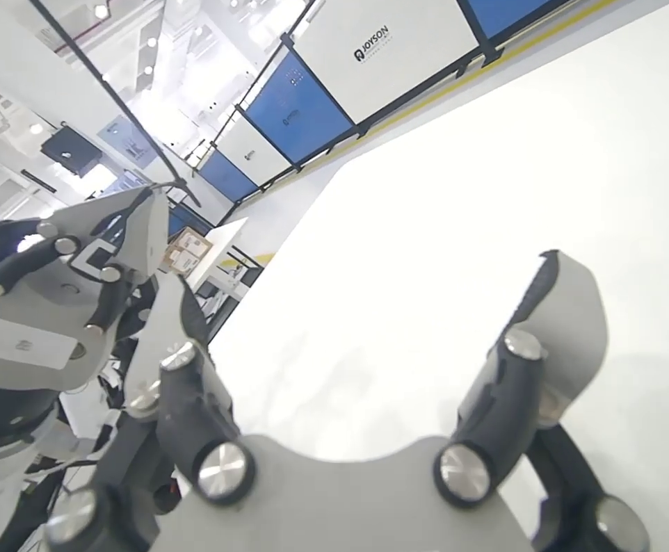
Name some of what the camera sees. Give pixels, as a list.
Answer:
- zip tie [86,55]

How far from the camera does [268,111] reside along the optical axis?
288.1 centimetres

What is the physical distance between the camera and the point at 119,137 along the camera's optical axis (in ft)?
10.533

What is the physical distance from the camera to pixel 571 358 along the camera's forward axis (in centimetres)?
7.2

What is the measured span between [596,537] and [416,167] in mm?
401

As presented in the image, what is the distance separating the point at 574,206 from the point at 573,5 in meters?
1.953

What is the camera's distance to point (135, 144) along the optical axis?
3297 mm

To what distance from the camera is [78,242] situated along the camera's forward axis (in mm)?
175

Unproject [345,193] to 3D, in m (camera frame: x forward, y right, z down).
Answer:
(0.527, 0.024, -0.145)

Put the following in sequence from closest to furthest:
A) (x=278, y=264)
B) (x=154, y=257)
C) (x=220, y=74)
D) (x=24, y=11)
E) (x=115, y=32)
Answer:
(x=154, y=257) < (x=278, y=264) < (x=24, y=11) < (x=115, y=32) < (x=220, y=74)

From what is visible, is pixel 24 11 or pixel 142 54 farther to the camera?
pixel 142 54

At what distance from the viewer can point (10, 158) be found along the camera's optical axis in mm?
3391

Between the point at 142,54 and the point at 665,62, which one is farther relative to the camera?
the point at 142,54

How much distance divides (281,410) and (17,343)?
0.649 feet

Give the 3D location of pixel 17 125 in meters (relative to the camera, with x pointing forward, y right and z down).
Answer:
(3.298, -3.016, -1.486)

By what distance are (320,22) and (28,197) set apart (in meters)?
3.576

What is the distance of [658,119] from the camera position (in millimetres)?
180

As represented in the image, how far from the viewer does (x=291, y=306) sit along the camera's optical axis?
42.7 centimetres
